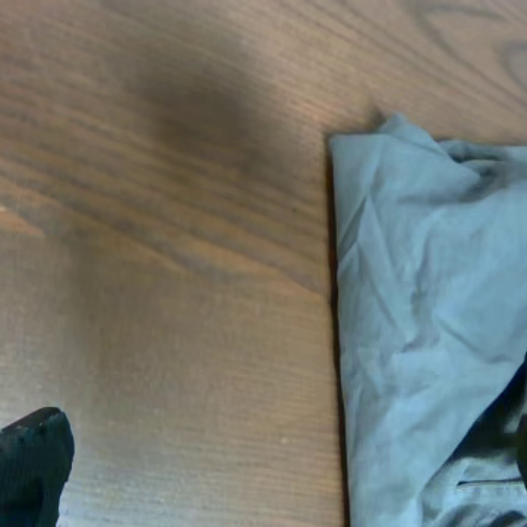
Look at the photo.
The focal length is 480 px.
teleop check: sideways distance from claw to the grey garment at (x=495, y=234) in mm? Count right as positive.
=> +144
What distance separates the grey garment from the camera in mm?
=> 343
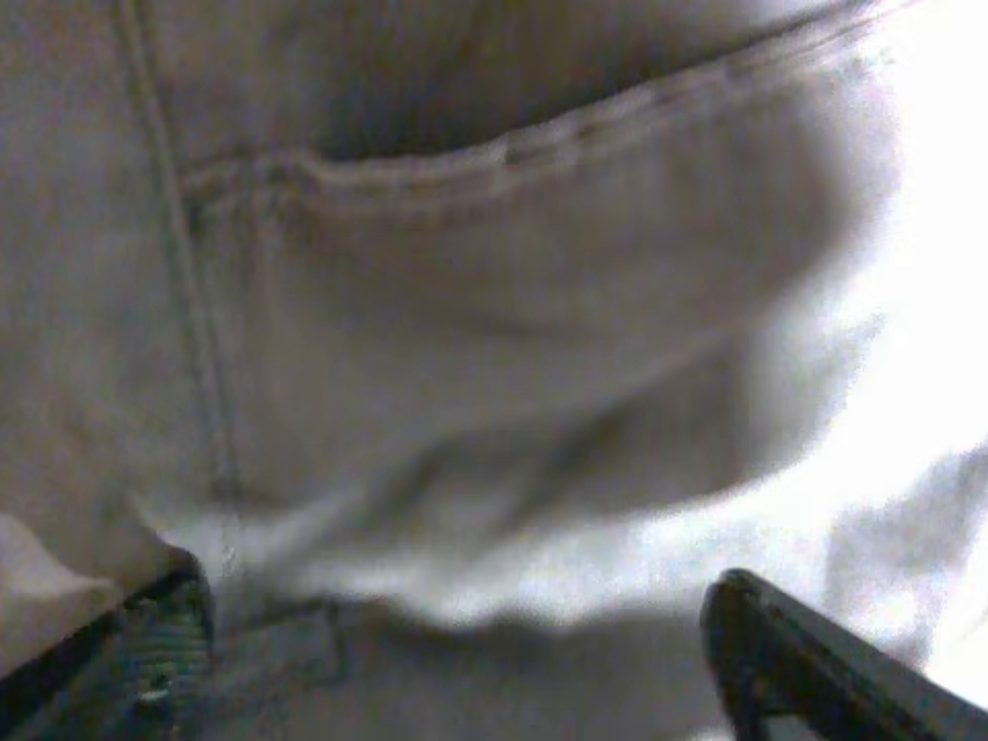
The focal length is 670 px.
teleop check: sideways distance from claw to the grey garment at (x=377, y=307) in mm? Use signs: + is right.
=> -12
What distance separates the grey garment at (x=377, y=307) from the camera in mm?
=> 107
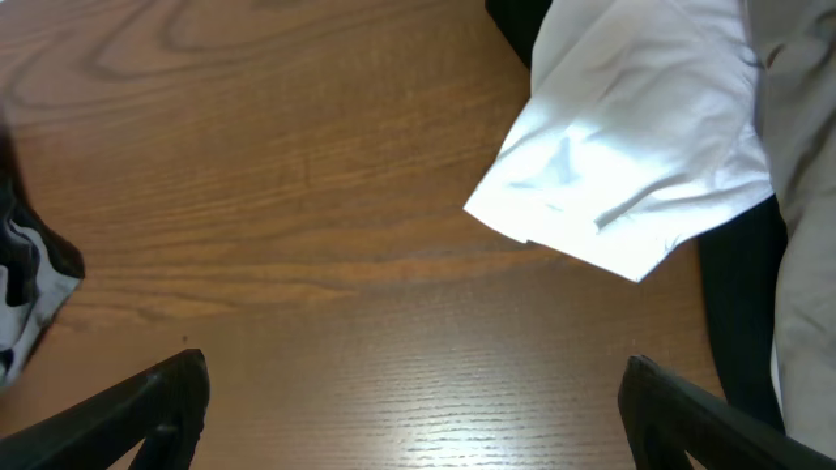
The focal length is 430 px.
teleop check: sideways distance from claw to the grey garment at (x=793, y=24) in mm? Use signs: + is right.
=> +182
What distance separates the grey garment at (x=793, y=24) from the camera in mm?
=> 203
